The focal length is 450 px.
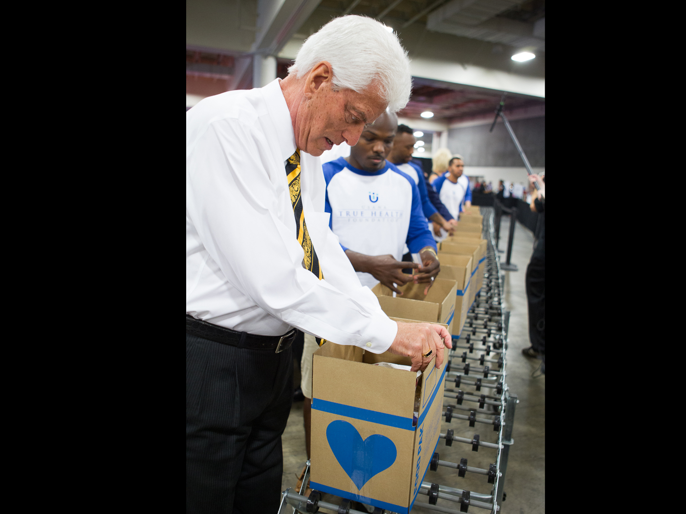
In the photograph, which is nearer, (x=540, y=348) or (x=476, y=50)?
(x=540, y=348)

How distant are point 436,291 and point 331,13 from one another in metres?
6.36

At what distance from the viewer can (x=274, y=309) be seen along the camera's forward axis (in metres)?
0.83

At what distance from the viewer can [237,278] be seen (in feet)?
2.87

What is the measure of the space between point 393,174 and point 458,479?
156 centimetres

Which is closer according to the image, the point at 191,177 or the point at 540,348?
the point at 191,177

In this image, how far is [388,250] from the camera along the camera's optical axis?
7.12ft

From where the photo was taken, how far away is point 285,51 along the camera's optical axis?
688 centimetres

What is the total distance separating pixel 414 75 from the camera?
25.9 feet

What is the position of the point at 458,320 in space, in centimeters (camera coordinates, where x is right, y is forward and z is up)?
(55, 215, -30)

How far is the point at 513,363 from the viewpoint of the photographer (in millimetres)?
3652

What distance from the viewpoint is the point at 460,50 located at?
820cm

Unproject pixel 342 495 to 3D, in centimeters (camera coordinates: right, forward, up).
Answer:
(0, 109, -57)

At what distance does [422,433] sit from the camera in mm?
1054

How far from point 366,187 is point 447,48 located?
7.13m

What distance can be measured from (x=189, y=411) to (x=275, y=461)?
299 mm

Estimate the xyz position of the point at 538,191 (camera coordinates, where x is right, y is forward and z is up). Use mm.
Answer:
(1466, 3327, 493)

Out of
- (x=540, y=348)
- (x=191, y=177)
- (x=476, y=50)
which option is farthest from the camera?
(x=476, y=50)

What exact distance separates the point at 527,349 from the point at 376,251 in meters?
2.36

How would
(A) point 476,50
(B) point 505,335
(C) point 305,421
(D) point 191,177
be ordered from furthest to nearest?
1. (A) point 476,50
2. (B) point 505,335
3. (C) point 305,421
4. (D) point 191,177

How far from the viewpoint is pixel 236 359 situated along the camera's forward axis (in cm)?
96

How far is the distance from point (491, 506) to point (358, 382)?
22.4 inches

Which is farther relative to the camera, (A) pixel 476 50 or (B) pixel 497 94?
(B) pixel 497 94
